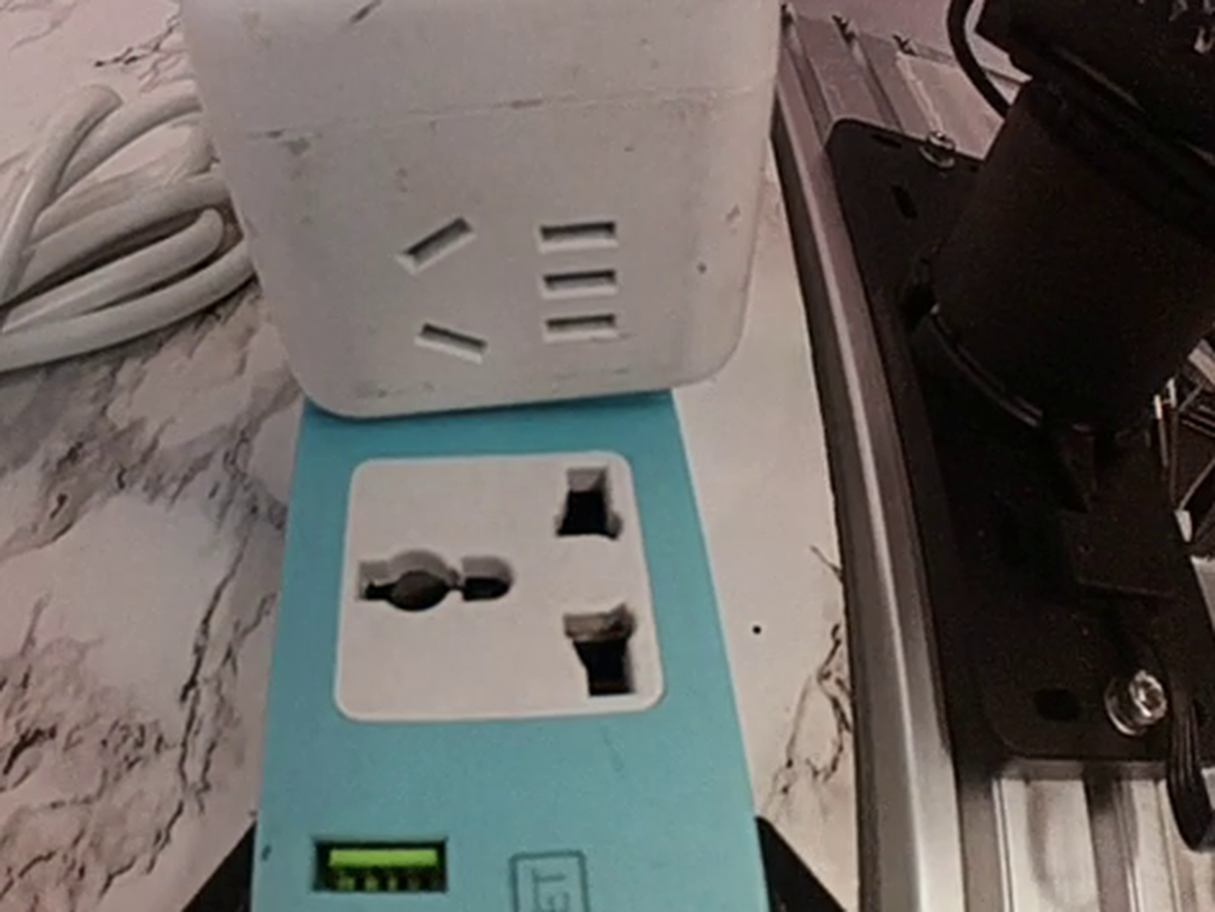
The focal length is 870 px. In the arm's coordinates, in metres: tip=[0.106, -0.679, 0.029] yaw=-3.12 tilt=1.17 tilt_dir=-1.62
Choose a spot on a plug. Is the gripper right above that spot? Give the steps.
Plug: at (481, 52)
Spot straight below the gripper: (514, 867)
Offset right in the picture ≈ -0.013 m
Offset up in the picture ≈ 0.046 m
Picture right, in the arm's axes = (cos(yaw), sin(yaw)) = (cos(-3.12), sin(-3.12)) = (-1.000, -0.022)
Picture up, in the arm's axes = (-sin(yaw), cos(yaw)) = (0.022, -1.000)
Move = offset right × picture right + offset up × picture up = -0.013 × (-1.000, -0.022) + 0.046 × (0.022, -1.000) = (0.014, -0.046) m
Goal = tip + move = (0.106, -0.679) + (0.014, -0.046) = (0.120, -0.725) m
Length of the move = √(0.014² + (-0.046)²) = 0.048 m
Lined up (within 0.02 m)? 0.048 ≥ 0.02, so no
